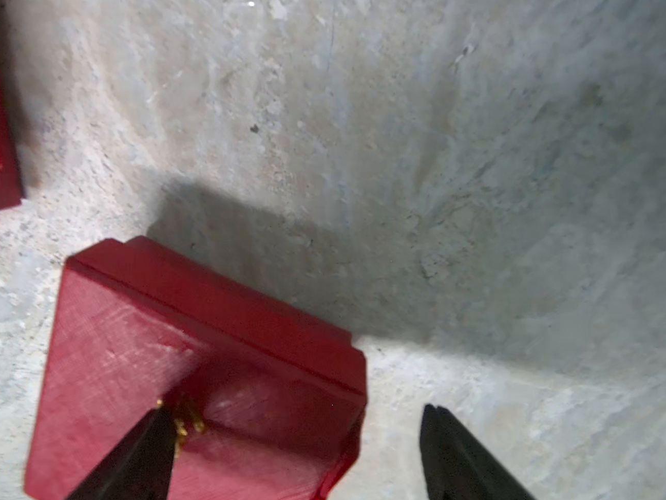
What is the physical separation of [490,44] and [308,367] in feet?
0.318

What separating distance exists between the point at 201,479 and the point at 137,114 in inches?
4.17

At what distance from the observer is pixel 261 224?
11.4 centimetres

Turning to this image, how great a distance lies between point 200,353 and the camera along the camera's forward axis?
0.289 feet

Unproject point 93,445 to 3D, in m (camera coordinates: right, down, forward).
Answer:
(-0.071, 0.054, 0.097)

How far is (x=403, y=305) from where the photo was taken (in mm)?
123

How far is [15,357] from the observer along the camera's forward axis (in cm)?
12.9

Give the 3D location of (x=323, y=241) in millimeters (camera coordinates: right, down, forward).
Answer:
(-4, -3, 116)

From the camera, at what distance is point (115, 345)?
87 mm

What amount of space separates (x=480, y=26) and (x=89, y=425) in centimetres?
15.2

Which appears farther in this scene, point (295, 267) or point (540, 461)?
point (540, 461)

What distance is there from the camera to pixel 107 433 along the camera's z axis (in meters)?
0.095

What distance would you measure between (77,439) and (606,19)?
184mm

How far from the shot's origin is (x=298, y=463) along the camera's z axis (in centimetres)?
10.0

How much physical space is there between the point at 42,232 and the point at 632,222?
194 mm

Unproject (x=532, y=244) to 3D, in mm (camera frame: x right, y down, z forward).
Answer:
(61, -2, 117)

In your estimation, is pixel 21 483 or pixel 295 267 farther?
pixel 21 483

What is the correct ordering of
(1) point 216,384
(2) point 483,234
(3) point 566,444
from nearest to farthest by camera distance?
(1) point 216,384, (2) point 483,234, (3) point 566,444

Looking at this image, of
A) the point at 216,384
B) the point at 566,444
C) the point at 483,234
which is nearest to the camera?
the point at 216,384

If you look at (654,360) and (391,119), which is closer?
(391,119)

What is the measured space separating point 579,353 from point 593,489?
0.179 feet

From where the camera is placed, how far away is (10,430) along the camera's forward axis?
0.140 meters

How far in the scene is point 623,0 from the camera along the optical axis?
97 millimetres
